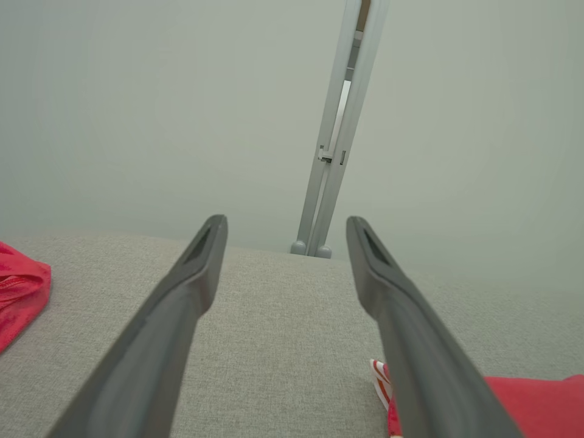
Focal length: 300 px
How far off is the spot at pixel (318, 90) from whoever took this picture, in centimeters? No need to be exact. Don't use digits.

sixty-six centimetres

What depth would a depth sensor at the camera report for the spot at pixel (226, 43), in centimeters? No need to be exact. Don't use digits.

sixty-one centimetres

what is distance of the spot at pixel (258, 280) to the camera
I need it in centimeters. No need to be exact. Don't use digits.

forty centimetres

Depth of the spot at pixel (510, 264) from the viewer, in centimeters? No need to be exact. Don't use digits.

eighty-eight centimetres

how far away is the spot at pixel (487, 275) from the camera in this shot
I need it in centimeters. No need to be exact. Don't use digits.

eighty-nine centimetres

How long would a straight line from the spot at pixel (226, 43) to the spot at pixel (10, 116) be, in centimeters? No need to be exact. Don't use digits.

fifty-three centimetres

